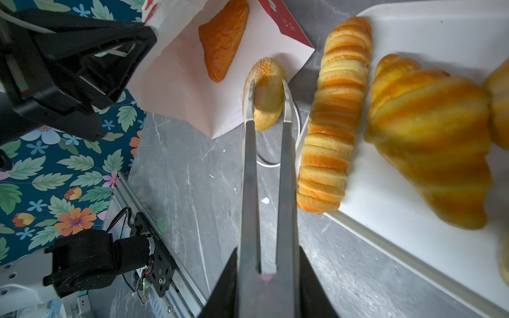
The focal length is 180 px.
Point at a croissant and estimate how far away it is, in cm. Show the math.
Location: (334, 115)
Edges: (315, 212), (354, 17)
Apparent span = sqrt((354 - 315)^2 + (212 - 17)^2) = 199 px
True span ≈ 19.6 cm
Depth = focal length * true span / apparent span = 180 * 19.6 / 199 = 17.7 cm
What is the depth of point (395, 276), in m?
0.168
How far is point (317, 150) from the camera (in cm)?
18.6
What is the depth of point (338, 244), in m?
0.199
